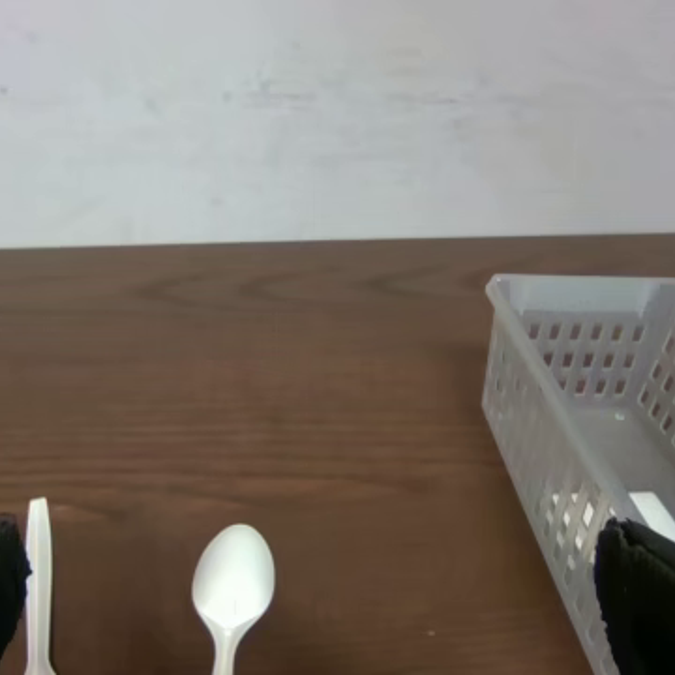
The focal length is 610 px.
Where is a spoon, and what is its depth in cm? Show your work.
Pixel: (235, 569)
Opposite edges: (194, 600), (269, 600)
Apparent size = 269 - 194 = 75 px
True size ≈ 3.4 cm
Depth = focal length * true size / apparent size = 610 * 3.4 / 75 = 27.7 cm
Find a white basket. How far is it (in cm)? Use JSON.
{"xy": [664, 428], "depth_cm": 36.3}
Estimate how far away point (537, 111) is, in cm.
57.3
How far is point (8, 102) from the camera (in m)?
0.51
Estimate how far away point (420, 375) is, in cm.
43.0
